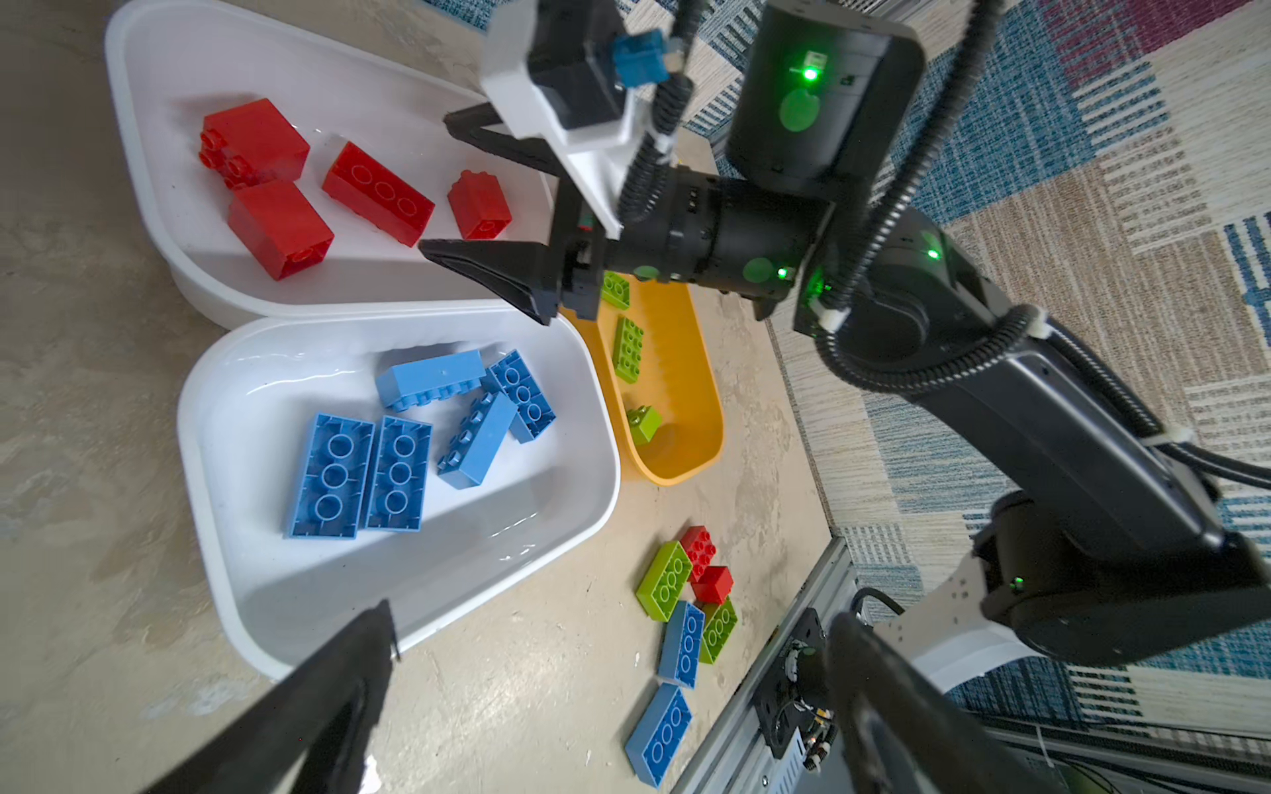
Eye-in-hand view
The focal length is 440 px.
**Suppose the image is rotated so its right edge becomes the top edge. Would the red lego at pixel (359, 183) be above or below the green lego at pixel (664, 583)?**
Below

**In a frame centered on the green lego at pixel (664, 583) with image x pointing right, is the x coordinate of the red lego at pixel (359, 183) negative or positive?**
Negative

